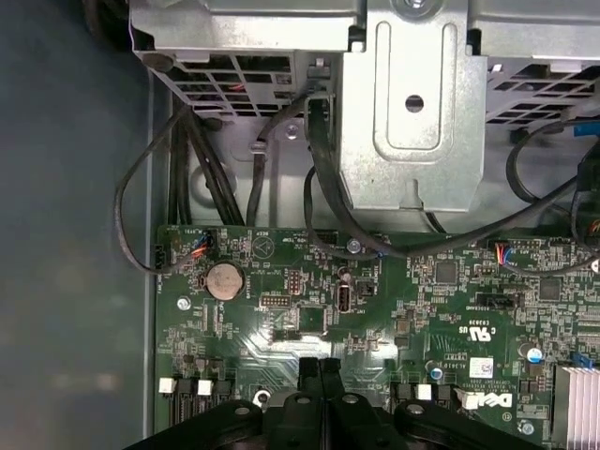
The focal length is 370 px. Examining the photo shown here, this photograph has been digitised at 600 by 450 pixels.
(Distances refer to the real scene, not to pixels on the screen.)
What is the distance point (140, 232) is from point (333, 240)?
10.2 centimetres

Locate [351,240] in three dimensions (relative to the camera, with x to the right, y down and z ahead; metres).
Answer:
(0.029, 0.006, 0.206)

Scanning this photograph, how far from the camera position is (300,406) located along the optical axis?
4.17 inches

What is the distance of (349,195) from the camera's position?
12.5cm

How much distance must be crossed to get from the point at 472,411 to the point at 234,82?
0.649ft

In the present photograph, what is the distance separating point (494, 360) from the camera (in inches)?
8.14

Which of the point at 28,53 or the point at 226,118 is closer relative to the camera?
the point at 28,53

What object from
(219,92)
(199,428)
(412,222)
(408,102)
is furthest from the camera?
(412,222)

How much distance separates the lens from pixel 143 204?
0.644 ft

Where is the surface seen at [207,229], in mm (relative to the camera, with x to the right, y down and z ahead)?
(-50, 0, 208)

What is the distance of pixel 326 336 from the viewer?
0.684 feet

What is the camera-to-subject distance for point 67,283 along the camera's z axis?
13.5 centimetres

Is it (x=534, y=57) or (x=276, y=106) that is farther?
(x=276, y=106)

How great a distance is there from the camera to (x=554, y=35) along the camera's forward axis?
125 mm

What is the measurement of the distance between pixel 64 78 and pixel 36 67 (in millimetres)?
14

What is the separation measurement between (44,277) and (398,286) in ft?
0.541

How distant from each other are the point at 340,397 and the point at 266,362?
0.102 meters

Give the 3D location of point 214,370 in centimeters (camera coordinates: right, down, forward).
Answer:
(-4.7, 8.0, 20.9)

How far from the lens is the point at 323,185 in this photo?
0.456 ft

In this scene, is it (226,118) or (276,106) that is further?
(226,118)

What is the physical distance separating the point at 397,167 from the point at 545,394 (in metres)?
0.175

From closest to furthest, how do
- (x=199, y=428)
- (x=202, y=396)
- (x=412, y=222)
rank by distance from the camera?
(x=199, y=428)
(x=202, y=396)
(x=412, y=222)

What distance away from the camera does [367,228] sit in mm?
220
